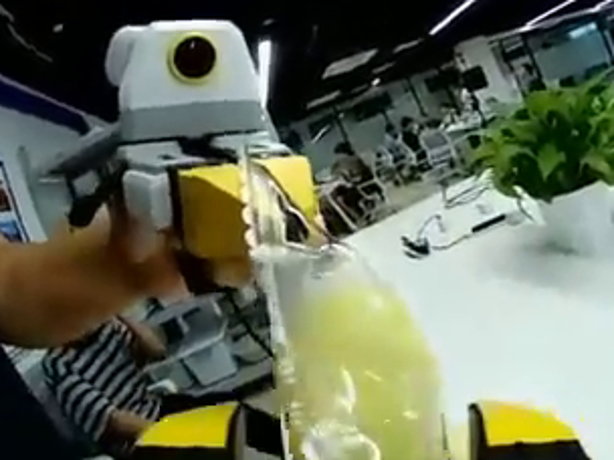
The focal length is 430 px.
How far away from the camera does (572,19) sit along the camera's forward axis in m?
4.31

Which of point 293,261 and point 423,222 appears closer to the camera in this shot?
point 293,261

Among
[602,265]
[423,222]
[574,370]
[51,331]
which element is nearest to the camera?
[51,331]

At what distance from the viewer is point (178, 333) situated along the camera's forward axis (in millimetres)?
2807

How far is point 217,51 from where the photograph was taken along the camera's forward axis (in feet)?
0.67

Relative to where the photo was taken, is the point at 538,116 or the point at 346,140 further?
the point at 346,140

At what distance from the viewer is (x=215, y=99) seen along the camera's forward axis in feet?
0.69

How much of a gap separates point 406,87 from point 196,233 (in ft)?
18.27

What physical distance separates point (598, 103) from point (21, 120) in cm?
322.0

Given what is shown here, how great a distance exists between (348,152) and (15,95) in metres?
3.97

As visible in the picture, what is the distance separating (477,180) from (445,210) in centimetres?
36.9

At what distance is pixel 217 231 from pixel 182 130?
101mm

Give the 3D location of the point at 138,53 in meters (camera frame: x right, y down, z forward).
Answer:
(-0.092, -0.092, 0.200)

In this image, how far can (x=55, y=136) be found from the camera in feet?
9.66

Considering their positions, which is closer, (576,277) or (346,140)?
(576,277)

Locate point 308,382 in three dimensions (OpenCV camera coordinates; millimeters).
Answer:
(0, 34, 90)

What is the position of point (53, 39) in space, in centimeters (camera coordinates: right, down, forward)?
(-208.3, -149.0, 272.7)

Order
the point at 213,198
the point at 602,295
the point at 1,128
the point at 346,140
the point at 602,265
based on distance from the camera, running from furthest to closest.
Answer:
1. the point at 346,140
2. the point at 1,128
3. the point at 602,265
4. the point at 602,295
5. the point at 213,198

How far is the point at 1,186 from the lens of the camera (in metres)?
1.97

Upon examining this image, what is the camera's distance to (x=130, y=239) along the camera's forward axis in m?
0.23

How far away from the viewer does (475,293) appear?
772 mm

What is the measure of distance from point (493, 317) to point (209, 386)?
2200 millimetres

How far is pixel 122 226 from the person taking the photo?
0.745 ft
